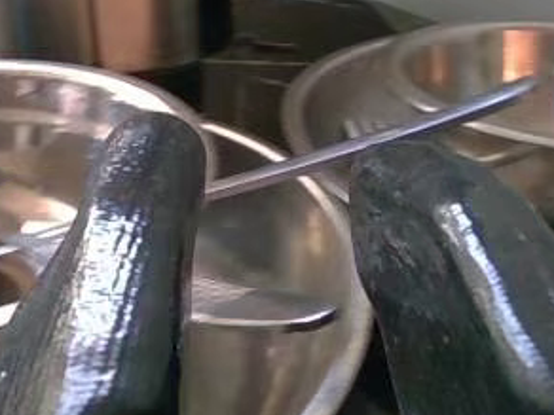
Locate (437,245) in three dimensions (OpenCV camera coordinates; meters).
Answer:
(0.015, 0.003, 0.077)

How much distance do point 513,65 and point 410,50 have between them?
3.7 cm

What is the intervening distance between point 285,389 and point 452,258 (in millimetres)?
99

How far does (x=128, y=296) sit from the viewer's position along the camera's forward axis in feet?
0.21

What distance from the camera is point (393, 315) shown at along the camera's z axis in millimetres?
85

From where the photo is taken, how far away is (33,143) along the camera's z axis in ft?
0.72

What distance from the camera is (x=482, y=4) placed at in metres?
0.49

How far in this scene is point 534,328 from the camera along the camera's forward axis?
0.07 meters

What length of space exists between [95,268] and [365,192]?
4.0 centimetres

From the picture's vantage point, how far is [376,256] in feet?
0.29

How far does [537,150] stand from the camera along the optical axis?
228mm

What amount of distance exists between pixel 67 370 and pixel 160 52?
12.85 inches

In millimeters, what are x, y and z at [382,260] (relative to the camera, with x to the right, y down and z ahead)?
(11, 6, 87)

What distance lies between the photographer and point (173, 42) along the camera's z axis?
37.1cm

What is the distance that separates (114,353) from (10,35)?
0.32 meters

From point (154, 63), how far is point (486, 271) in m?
0.32

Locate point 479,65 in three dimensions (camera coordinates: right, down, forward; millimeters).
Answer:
(71, -52, 282)

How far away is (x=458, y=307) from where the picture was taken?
7.4cm
